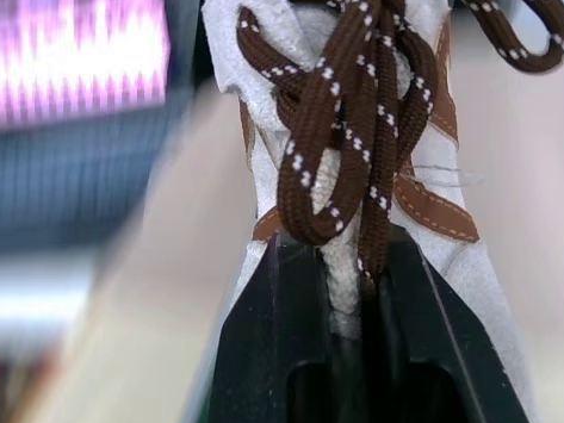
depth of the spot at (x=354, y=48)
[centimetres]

7.0 centimetres.

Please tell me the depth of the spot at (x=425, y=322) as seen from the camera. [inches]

2.5 inches.

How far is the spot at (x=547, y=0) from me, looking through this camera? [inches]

3.3 inches.

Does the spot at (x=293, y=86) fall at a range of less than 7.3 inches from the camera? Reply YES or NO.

YES.

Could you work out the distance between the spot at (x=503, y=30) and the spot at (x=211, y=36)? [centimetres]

5.7 centimetres.

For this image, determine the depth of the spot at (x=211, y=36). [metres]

0.093 metres.

